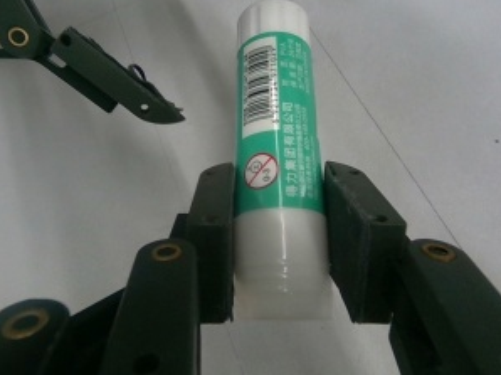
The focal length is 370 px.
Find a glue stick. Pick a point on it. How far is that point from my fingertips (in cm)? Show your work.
Where the fingertips would meet: pixel (274, 200), depth ~ 11.2 cm
Glue stick: pixel (278, 148), depth ~ 8.3 cm
Ahead = object depth - fingertip depth = 8.3 - 11.2 = -2.9 cm
Right of the fingertips ~ -0.2 cm
Down from the fingertips ~ -1.4 cm
Distance = sqrt(ahead**2 + right**2 + down**2) = sqrt((-2.9)**2 + (-0.2)**2 + (-1.4)**2) = 3.2 cm
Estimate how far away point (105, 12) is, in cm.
21.7
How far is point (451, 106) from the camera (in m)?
0.15
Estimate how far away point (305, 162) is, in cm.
8.4
